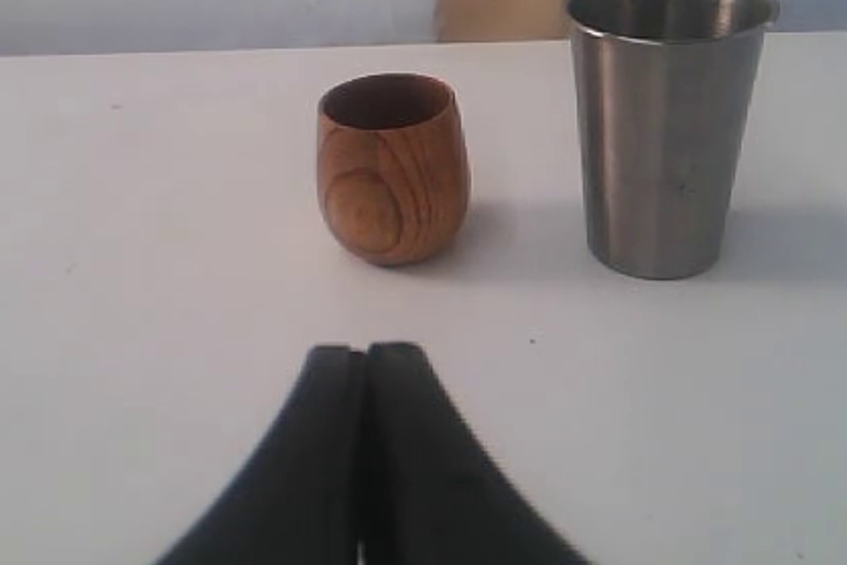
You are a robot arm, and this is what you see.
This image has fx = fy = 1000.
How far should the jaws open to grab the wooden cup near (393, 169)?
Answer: 70 mm
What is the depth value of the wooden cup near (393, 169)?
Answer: 443 mm
